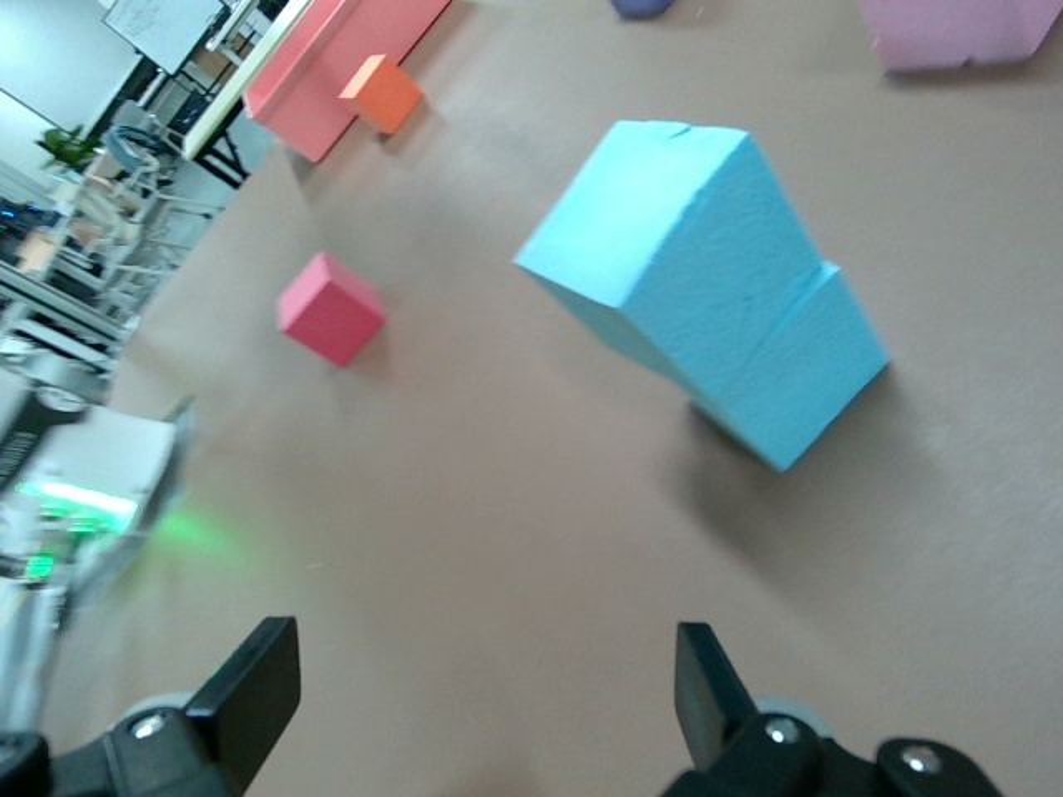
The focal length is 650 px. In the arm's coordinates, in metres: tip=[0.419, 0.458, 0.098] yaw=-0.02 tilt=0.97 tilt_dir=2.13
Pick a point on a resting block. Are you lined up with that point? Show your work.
Resting block: pixel (329, 311)
Going straight down, the gripper lands at: (695, 703)
Gap right in the picture ≈ -0.244 m
Gap up in the picture ≈ 0.320 m
Picture right, in the arm's axes = (cos(yaw), sin(yaw)) = (cos(-0.02), sin(-0.02)) = (1.000, -0.020)
Picture up, in the arm's axes = (-sin(yaw), cos(yaw)) = (0.020, 1.000)
Move = gap right × picture right + gap up × picture up = -0.244 × (1.000, -0.020) + 0.320 × (0.020, 1.000) = (-0.238, 0.325) m
New position = tip + move = (0.419, 0.458) + (-0.238, 0.325) = (0.181, 0.783) m
Length of the move = √((-0.238)² + 0.325²) = 0.403 m
Lined up (within 0.02 m)? 0.403 ≥ 0.02, so no
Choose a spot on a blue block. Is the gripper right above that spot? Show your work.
Blue block: pixel (821, 356)
Going straight down, the gripper lands at: (695, 703)
Gap right in the picture ≈ 0.085 m
Gap up in the picture ≈ 0.098 m
Picture right, in the arm's axes = (cos(yaw), sin(yaw)) = (cos(-0.02), sin(-0.02)) = (1.000, -0.020)
Picture up, in the arm's axes = (-sin(yaw), cos(yaw)) = (0.020, 1.000)
Move = gap right × picture right + gap up × picture up = 0.085 × (1.000, -0.020) + 0.098 × (0.020, 1.000) = (0.087, 0.096) m
New position = tip + move = (0.419, 0.458) + (0.087, 0.096) = (0.506, 0.554) m
Length of the move = √(0.087² + 0.096²) = 0.130 m
Lined up (within 0.02 m)? 0.130 ≥ 0.02, so no
